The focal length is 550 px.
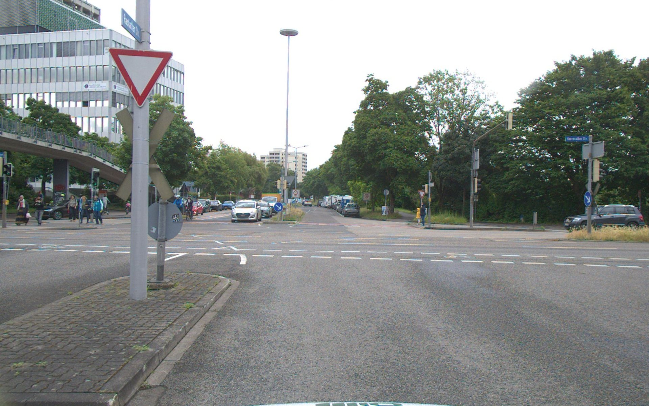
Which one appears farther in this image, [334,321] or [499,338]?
[334,321]

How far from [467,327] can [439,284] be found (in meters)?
2.87

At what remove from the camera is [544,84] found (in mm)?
46871

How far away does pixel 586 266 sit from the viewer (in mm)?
11993

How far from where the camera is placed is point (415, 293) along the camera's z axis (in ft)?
27.4

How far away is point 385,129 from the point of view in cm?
5630

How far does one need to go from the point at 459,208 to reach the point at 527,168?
26.1 feet

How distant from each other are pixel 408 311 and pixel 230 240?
1219 centimetres

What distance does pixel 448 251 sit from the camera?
14973 mm

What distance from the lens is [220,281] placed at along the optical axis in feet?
29.8

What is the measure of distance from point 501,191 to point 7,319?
4795 centimetres

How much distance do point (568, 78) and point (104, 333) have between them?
46.9 meters

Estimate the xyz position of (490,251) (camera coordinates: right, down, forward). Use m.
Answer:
(4.59, 1.40, 15.61)

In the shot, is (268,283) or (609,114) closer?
(268,283)

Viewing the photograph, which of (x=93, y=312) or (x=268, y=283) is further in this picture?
(x=268, y=283)

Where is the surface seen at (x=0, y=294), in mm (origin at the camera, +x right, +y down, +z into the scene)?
(-4758, 1309, 7893)

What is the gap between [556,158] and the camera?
142 ft

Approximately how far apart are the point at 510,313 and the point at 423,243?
36.3 feet

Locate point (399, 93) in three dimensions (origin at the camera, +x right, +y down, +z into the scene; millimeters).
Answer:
(7377, -10701, 57574)

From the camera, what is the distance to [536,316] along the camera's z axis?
695 cm

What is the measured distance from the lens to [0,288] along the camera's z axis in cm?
845

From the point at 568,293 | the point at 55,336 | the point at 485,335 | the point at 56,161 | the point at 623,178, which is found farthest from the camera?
the point at 56,161

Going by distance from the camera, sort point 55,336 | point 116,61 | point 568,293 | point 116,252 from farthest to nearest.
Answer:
point 116,252
point 568,293
point 116,61
point 55,336
